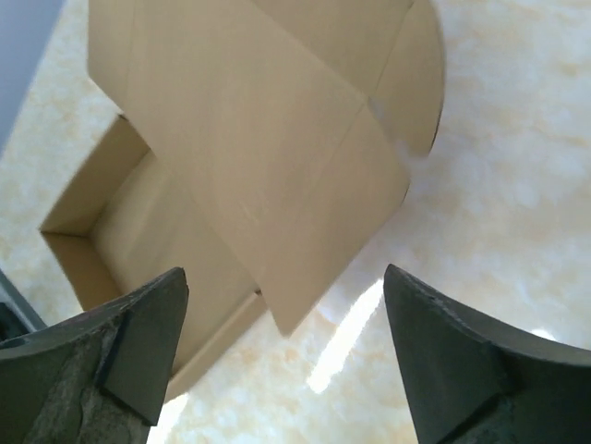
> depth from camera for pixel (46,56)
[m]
0.560 m, roughly.
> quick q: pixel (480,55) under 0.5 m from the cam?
Yes
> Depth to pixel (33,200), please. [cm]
Depth: 54.7 cm.
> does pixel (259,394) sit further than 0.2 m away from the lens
Yes
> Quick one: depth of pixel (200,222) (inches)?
I'd say 16.3 in.
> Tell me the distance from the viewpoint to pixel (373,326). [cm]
32.8 cm from the camera.
